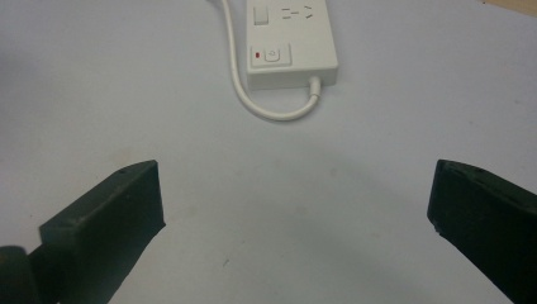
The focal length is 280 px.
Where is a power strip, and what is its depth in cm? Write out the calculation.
Pixel: (289, 41)
Endpoints: (247, 44), (333, 44)
Apparent size = 333 - 247 = 86 px
Actual size ≈ 8.3 cm
Distance = focal length * actual size / apparent size = 280 * 8.3 / 86 = 27.0 cm
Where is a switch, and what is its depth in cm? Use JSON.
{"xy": [260, 20], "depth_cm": 28.0}
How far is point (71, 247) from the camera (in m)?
0.057
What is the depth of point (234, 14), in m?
0.326
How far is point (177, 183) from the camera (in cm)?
23.5
